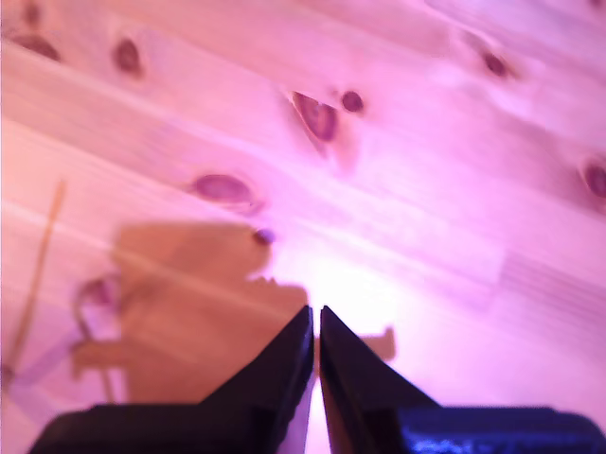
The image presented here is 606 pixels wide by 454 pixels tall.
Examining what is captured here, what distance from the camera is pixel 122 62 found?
0.281m

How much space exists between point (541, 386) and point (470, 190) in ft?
0.430

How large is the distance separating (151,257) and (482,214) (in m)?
0.215

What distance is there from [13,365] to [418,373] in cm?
23.9

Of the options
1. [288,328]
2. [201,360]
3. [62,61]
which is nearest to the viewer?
[288,328]

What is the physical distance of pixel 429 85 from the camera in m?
0.297

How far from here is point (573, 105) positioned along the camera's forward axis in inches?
11.95

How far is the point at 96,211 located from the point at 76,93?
0.079 metres

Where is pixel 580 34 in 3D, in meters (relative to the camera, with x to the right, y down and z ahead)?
(0.199, -0.143, 0.314)

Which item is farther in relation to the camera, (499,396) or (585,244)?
(585,244)

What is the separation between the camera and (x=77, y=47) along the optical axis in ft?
0.918

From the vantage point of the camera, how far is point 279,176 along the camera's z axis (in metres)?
0.278

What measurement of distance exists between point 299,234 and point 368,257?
1.84 inches

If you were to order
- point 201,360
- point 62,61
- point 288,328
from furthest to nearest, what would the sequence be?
point 62,61
point 201,360
point 288,328

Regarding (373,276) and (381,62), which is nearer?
(373,276)

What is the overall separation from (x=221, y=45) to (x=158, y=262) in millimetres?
149

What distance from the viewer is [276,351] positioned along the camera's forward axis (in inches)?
3.93

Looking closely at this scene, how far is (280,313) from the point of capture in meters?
0.264

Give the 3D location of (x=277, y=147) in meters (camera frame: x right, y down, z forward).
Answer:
(-0.021, -0.054, 0.281)

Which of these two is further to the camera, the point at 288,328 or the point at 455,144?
the point at 455,144

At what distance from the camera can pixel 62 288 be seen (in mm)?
257

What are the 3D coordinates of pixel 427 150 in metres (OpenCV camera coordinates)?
(0.080, -0.053, 0.289)

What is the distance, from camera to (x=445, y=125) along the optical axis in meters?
0.293
